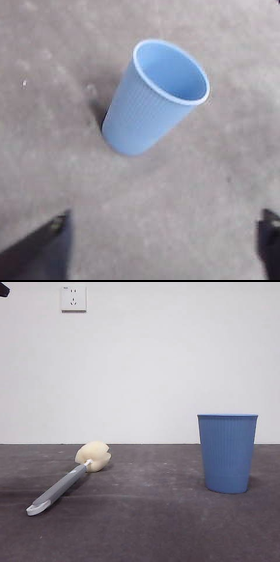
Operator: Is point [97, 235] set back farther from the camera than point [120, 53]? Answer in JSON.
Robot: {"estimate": false}
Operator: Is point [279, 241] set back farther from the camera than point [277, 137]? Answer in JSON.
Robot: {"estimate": false}
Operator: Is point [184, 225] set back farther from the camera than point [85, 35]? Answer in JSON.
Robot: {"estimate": false}
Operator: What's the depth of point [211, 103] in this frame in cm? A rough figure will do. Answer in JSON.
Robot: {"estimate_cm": 60}
